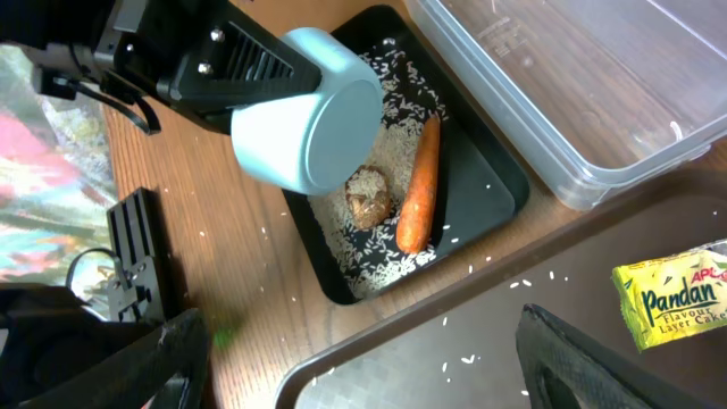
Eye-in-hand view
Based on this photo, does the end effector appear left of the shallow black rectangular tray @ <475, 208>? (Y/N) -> Y
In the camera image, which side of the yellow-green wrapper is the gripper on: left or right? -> left
